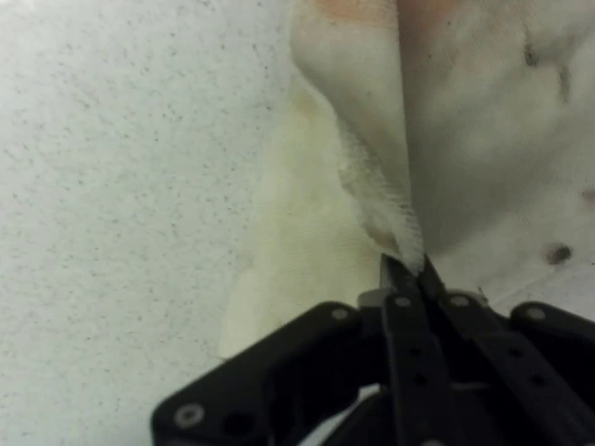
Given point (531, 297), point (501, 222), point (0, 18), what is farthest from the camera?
point (531, 297)

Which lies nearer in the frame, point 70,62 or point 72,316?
point 70,62

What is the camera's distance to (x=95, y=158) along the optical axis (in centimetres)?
22.8

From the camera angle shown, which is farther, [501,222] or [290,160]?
[501,222]

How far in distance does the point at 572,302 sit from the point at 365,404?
257 mm

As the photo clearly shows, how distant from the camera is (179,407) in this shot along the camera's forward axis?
8.9 centimetres

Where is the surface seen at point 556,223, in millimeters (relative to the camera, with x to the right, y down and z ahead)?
(151, 1, 259)

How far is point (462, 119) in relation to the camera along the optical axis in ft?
0.747

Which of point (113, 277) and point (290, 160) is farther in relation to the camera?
point (113, 277)

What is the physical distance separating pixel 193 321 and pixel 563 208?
0.740 ft

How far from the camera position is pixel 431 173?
9.41 inches

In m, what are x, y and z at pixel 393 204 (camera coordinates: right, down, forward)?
(0.034, -0.007, 0.161)

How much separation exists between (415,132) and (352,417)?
17.0 cm

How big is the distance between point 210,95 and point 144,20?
0.133ft

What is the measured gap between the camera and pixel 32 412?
0.986ft

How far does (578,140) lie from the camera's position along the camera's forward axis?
0.773 ft

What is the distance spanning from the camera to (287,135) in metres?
0.224

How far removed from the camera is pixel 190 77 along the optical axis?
213 millimetres

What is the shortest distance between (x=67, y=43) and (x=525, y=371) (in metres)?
0.216

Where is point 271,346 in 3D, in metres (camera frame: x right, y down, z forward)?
(-0.006, 0.029, 0.107)

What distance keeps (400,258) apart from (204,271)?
137 mm

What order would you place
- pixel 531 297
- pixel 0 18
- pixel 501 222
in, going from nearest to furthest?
pixel 0 18 < pixel 501 222 < pixel 531 297

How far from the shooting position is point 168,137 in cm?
22.5
